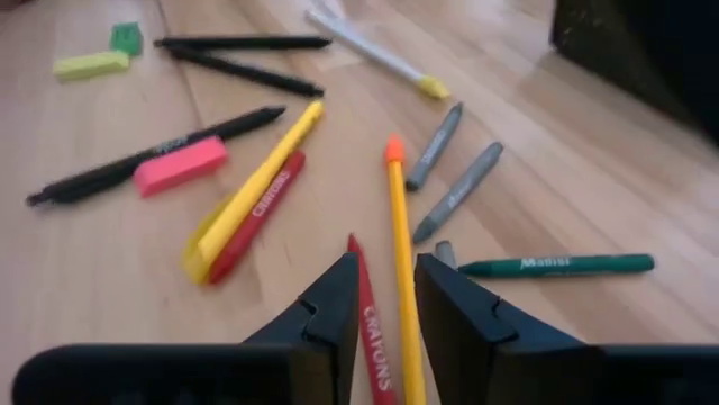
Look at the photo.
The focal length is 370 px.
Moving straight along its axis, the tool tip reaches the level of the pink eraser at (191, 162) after 10.0cm.
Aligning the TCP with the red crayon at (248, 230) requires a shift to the left.
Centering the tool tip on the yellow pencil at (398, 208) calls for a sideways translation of 1.0cm right.
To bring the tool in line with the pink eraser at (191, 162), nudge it left.
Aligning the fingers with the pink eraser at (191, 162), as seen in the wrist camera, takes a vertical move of 0.7cm up.
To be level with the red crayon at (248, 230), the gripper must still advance 6.1cm.
